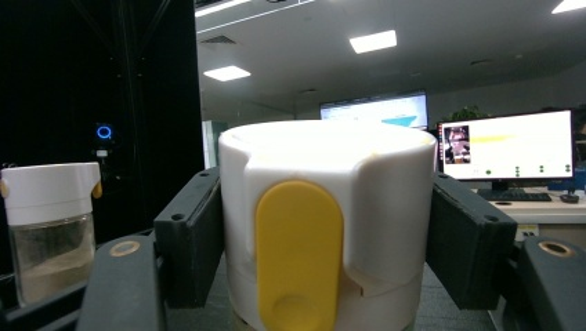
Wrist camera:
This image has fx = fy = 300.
**Question:** Quick one: depth of pixel 155,42?
(A) 2.9 ft
(B) 6.6 ft
(C) 1.9 ft
(D) 4.4 ft
**Answer:** D

**Question:** how much farther is pixel 454,126 compared to pixel 57,195
(A) 39.4 ft
(B) 20.1 ft
(C) 10.3 ft
(D) 5.2 ft
**Answer:** D

**Question:** Now determine: pixel 332,248 or pixel 154,122, which is farther from the camera?
(A) pixel 332,248
(B) pixel 154,122
**Answer:** B

**Question:** depth check: pixel 73,120 vs pixel 491,95, which is farther
(A) pixel 73,120
(B) pixel 491,95
**Answer:** B

**Question:** What distance separates pixel 491,95 from pixel 332,248?
(A) 22.1 ft
(B) 5.3 ft
(C) 2.6 ft
(D) 10.8 ft
**Answer:** A

